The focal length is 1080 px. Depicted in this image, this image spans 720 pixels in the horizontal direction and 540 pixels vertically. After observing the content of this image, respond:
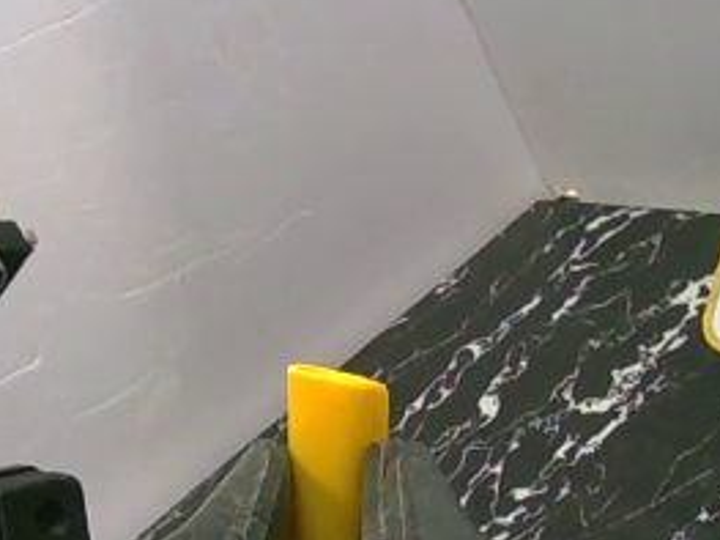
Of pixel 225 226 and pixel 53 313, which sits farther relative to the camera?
pixel 225 226

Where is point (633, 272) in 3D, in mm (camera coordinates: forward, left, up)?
(763, -195, -2)

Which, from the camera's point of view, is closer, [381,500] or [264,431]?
[381,500]

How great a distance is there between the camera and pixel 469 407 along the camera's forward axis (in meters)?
0.714

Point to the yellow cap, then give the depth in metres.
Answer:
(329,453), 0.142 metres

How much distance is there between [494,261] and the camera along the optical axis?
2.904 feet

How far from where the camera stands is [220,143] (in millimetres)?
813

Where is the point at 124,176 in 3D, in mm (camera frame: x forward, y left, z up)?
(777, 167, 65)

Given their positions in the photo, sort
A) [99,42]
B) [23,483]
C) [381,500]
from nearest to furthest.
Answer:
1. [381,500]
2. [23,483]
3. [99,42]

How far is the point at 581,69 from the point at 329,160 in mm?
209

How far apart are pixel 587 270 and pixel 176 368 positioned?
1.036ft

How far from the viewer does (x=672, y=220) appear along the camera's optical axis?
80.6cm

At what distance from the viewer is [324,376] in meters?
0.145

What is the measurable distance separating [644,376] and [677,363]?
21mm

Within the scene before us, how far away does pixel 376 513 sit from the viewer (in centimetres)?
11.0

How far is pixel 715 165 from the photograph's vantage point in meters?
0.797

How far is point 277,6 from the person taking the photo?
82.6 centimetres

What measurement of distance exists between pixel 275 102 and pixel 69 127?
15.9 cm
